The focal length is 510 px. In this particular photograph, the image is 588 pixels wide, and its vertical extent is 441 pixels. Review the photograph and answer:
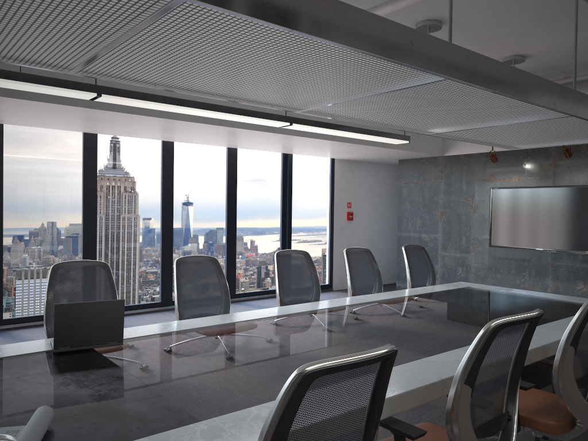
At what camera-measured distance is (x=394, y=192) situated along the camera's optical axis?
1099cm

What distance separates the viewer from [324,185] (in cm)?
972

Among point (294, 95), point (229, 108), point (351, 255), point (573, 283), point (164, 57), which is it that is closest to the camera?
point (164, 57)

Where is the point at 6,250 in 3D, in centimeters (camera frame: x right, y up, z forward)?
(-362, -38, 640)

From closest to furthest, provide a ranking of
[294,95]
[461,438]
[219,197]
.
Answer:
[461,438] → [294,95] → [219,197]

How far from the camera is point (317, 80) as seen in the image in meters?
2.99

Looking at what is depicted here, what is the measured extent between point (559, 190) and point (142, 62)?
654 cm

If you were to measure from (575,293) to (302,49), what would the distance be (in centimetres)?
653

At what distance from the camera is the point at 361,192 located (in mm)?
10332

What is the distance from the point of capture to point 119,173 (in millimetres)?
7281

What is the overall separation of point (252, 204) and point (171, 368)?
20.6 feet

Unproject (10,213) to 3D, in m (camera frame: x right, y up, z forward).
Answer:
(-3.57, 0.09, 6.42)

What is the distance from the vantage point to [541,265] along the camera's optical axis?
762cm

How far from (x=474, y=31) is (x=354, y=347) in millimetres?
3632

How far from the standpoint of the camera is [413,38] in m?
2.60

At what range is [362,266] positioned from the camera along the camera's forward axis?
17.4 ft

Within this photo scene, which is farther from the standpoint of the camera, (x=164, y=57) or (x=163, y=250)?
(x=163, y=250)

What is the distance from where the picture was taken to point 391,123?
4.40 m

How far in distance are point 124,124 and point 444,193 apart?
217 inches

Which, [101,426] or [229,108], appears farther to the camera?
[229,108]

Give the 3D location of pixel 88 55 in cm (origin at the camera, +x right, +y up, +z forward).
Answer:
(-103, 83, 256)

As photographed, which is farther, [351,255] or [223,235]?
[223,235]

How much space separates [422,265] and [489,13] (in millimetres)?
2745
